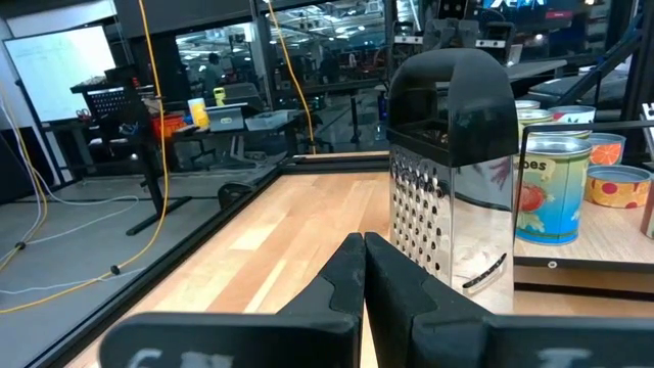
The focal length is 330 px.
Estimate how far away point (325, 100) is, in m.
3.593
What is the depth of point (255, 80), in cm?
356.5
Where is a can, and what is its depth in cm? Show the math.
Pixel: (555, 167)
Opposite edges: (544, 243), (560, 137)
Size in the image = √((560 − 544)² + (243 − 137)²) = 107 px
Actual size ≈ 11.0 cm
Depth = focal length × actual size ÷ size in the image = 330 × 11.0 ÷ 107 = 33.9 cm
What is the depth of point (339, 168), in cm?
78.6
